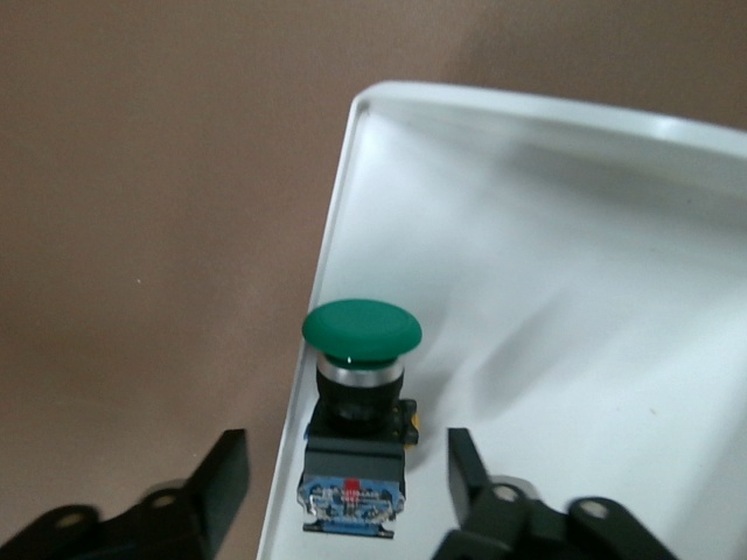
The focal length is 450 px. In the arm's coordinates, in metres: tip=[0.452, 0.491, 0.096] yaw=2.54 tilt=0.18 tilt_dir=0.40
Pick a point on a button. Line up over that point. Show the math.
Button: at (360, 408)
Spot straight below the gripper: (346, 446)
Error right in the picture ~ 0.007 m
Error up in the picture ~ 0.025 m
Picture right, in the arm's axes = (cos(yaw), sin(yaw)) = (cos(2.54), sin(2.54)) = (-0.824, 0.566)
Picture up, in the arm's axes = (-sin(yaw), cos(yaw)) = (-0.566, -0.824)
Move = error right * picture right + error up * picture up = 0.007 * (-0.824, 0.566) + 0.025 * (-0.566, -0.824) = (-0.020, -0.017) m
Goal = tip + move = (0.452, 0.491) + (-0.020, -0.017) = (0.432, 0.474) m
Length of the move = sqrt((-0.020)**2 + (-0.017)**2) = 0.026 m
Lined up already (within 0.02 m)? 0.026 >= 0.02, so no
